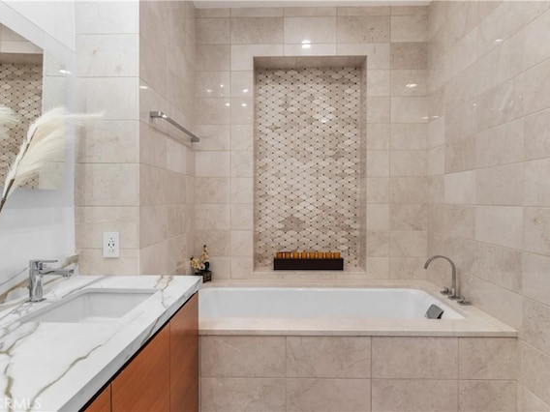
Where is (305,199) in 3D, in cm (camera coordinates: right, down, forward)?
(27, -5, 301)

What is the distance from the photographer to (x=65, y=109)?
158 centimetres

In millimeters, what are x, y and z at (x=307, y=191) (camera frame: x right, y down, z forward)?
(285, -131, 3009)

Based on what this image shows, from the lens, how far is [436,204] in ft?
8.46

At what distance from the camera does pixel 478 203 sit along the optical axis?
77.9 inches

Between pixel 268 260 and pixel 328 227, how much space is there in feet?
1.98

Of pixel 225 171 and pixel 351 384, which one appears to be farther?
pixel 225 171

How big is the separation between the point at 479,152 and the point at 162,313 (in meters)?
1.89

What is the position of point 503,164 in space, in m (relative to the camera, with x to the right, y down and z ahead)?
(1.18, -0.21, 1.76)

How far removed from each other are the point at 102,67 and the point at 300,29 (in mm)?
1658

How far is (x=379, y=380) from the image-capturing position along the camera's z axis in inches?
65.1

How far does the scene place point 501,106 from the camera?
5.84 feet

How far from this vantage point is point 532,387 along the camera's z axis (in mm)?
1531

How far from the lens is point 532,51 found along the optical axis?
1541mm

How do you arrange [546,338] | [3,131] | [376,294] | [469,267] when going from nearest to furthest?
[3,131]
[546,338]
[469,267]
[376,294]

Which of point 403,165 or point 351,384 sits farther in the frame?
point 403,165

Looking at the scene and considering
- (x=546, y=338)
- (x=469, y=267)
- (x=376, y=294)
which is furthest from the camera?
(x=376, y=294)

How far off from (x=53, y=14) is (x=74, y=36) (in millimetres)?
139

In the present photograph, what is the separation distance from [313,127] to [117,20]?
1.74 m

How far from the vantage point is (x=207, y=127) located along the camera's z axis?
2.81m

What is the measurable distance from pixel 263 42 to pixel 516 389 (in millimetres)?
2780

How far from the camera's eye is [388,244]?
2.78 metres

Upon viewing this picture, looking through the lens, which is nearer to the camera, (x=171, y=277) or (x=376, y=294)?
(x=171, y=277)
